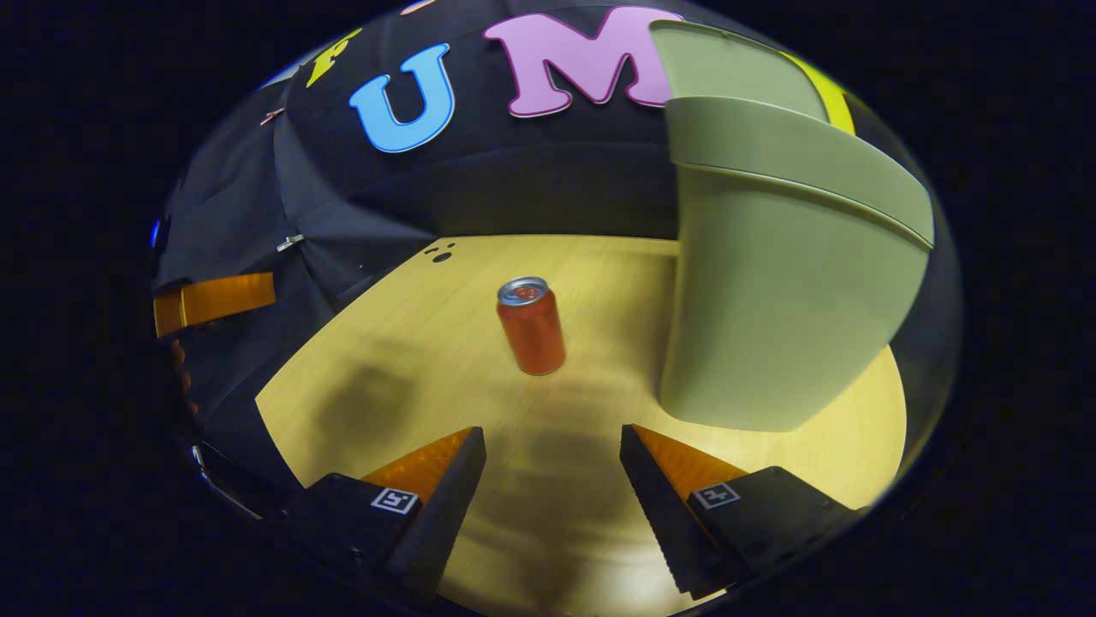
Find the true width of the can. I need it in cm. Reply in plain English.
The width of the can is 5.7 centimeters.
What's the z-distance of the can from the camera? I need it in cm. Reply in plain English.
The distance between the lens and the can is 26.2 centimeters.
